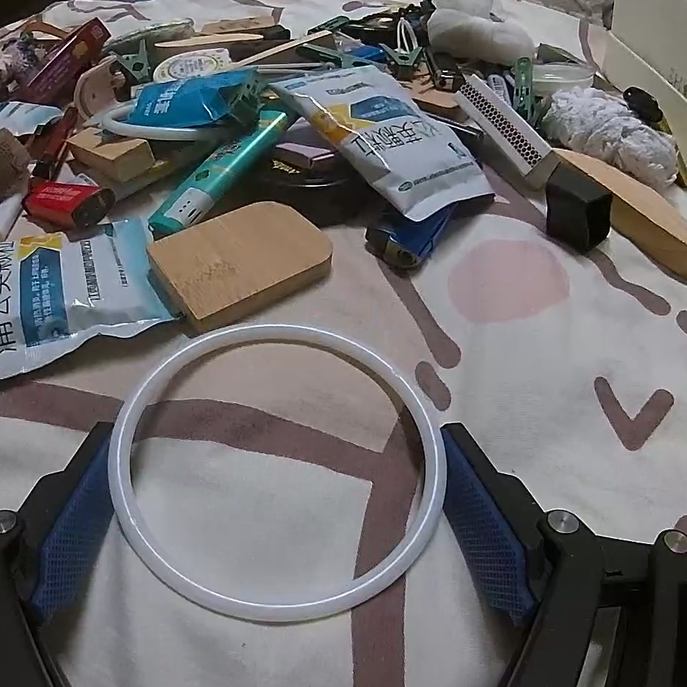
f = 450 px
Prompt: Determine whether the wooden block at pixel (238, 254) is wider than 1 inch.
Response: yes

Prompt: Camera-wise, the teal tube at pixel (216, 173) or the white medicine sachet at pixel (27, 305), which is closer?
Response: the white medicine sachet

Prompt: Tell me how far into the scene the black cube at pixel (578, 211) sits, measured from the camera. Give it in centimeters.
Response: approx. 13.6 centimeters

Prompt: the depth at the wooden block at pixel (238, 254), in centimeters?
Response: approx. 14.2 centimeters

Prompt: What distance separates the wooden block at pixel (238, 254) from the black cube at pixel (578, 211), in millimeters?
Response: approx. 124 millimeters

